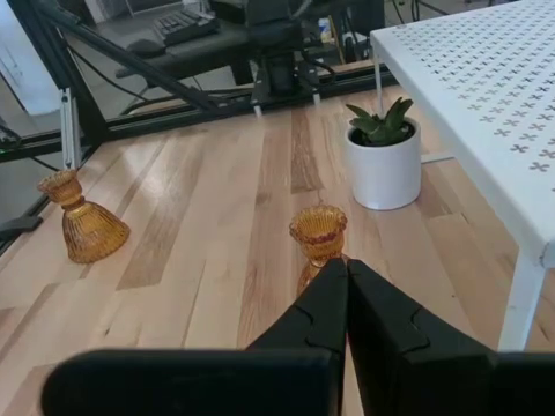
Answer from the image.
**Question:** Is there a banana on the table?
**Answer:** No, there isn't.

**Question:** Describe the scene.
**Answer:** A light wooden tabletop holds two amber ribbed glass pieces and a small green plant in a white pot. A white perforated rack stands on the right, and black gripper parts show at the bottom. Behind the table are a dark metal frame, cables and a keyboard.

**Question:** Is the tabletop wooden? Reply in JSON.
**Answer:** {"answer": "yes"}

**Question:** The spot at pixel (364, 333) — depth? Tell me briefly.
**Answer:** 8 centimeters, roughly.

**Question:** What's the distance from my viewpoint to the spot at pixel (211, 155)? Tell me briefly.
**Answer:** That's 58 centimeters.

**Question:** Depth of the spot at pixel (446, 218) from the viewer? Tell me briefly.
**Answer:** I'd estimate 35 centimeters.

